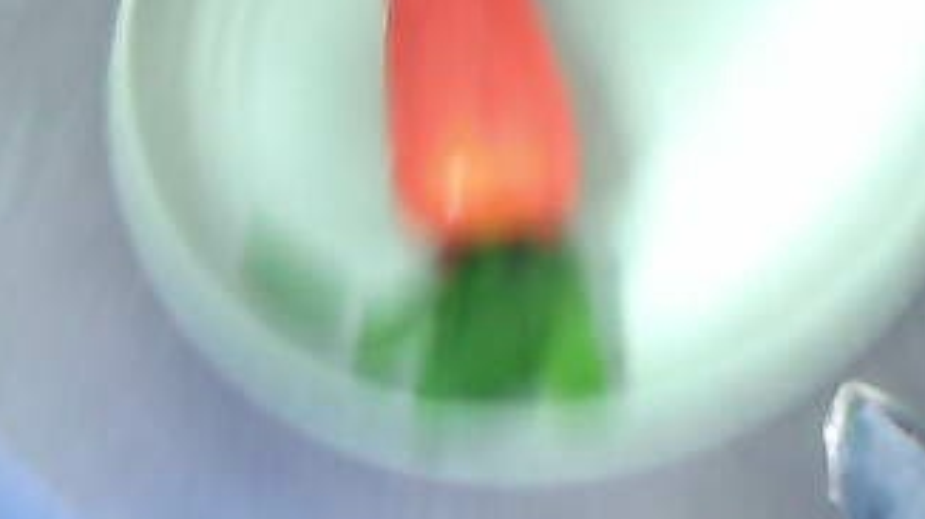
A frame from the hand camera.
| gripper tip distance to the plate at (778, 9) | 7.6in |
